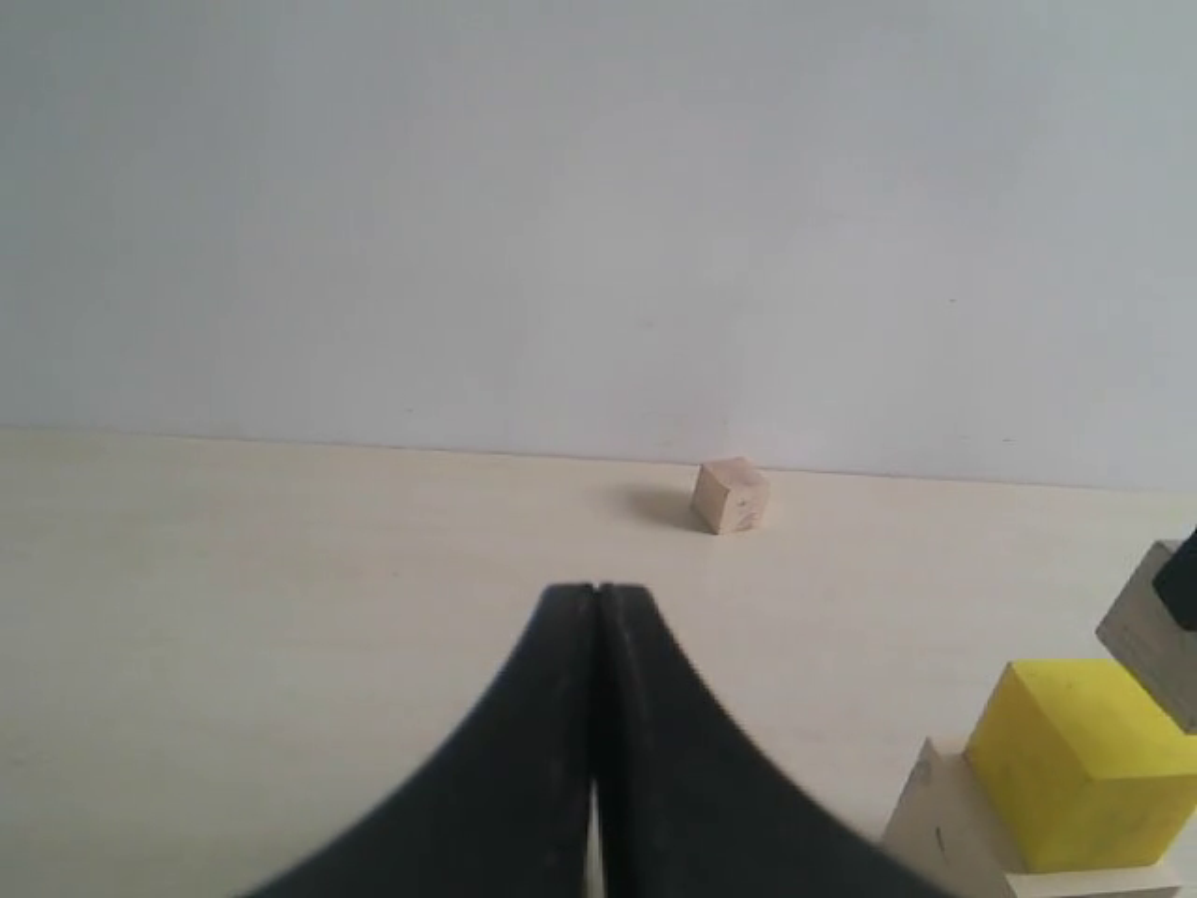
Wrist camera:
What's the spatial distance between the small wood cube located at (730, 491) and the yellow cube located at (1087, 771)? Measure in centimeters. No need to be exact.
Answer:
34 cm
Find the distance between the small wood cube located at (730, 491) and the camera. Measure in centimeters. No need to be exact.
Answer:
67 cm
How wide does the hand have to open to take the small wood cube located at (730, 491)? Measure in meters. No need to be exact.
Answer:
0.05 m
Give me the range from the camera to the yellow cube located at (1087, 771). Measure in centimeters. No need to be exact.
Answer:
35 cm
